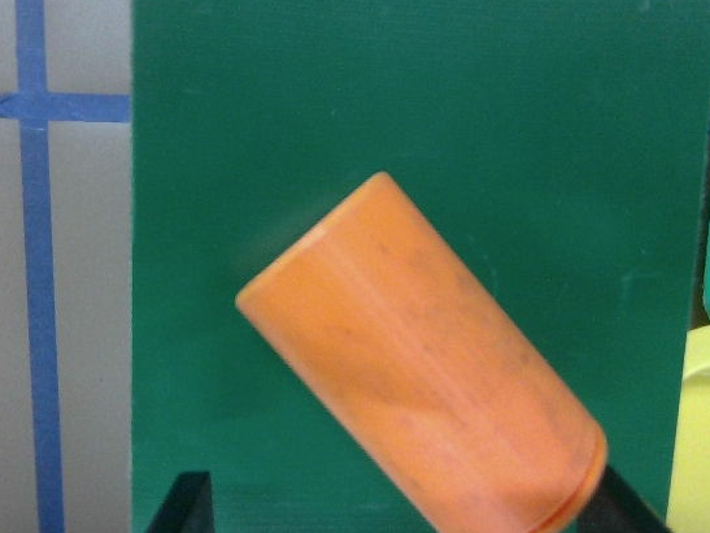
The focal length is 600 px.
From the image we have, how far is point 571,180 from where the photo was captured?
15.7 cm

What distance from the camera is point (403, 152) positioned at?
155 mm

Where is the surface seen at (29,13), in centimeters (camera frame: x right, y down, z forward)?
(-11.7, -9.0, 21.3)

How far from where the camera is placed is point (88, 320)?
0.745ft

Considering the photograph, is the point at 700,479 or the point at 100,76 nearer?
the point at 100,76

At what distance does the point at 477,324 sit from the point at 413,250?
0.85 inches

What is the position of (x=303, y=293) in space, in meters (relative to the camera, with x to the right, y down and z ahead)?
(-0.011, 0.006, 0.130)

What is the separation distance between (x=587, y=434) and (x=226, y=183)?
10.5 centimetres

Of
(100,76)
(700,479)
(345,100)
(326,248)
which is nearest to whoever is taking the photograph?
(326,248)

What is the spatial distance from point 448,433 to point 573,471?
3.0cm

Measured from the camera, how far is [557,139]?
0.512ft

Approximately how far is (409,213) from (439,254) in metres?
0.011

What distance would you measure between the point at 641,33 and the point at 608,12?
10 millimetres

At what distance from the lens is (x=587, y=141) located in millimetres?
156

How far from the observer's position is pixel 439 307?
0.431 ft

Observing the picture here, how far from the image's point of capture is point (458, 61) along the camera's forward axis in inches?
6.01

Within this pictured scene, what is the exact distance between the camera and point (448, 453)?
5.21 inches

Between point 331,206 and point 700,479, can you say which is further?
point 700,479

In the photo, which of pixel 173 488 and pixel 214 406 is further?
pixel 214 406

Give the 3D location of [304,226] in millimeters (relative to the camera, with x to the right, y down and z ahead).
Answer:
(-13, -10, 155)

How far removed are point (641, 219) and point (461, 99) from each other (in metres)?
0.057

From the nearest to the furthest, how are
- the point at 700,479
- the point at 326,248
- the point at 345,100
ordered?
1. the point at 326,248
2. the point at 345,100
3. the point at 700,479

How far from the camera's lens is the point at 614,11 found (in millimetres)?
153
